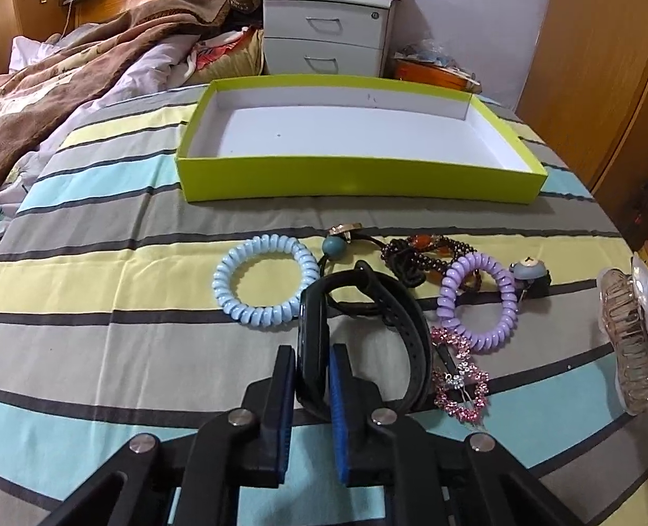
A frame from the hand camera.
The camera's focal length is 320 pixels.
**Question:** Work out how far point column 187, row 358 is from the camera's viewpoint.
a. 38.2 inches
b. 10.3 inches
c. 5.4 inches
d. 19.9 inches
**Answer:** c

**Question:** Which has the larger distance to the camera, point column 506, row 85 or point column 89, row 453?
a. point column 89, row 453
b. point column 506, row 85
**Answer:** b

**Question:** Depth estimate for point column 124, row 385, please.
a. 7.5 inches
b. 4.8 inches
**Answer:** b

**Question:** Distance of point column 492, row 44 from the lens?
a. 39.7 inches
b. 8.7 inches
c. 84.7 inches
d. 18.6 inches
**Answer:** a

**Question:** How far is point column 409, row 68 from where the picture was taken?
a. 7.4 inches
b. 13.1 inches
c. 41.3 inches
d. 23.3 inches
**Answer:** c

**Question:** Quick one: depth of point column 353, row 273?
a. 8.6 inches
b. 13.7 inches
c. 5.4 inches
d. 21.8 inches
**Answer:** c

